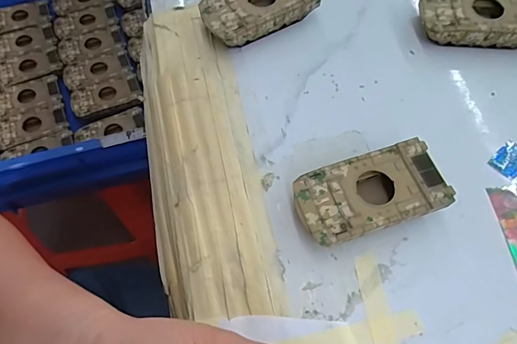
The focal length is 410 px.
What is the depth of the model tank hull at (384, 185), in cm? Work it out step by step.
Endpoints: (298, 217), (439, 171)
Physical size ≈ 10.0 cm
Apparent size = √((439 - 298)² + (217 - 171)²) = 148 px
Distance from the camera = focal length · physical size / apparent size = 410 · 10.0 / 148 = 27.7 cm
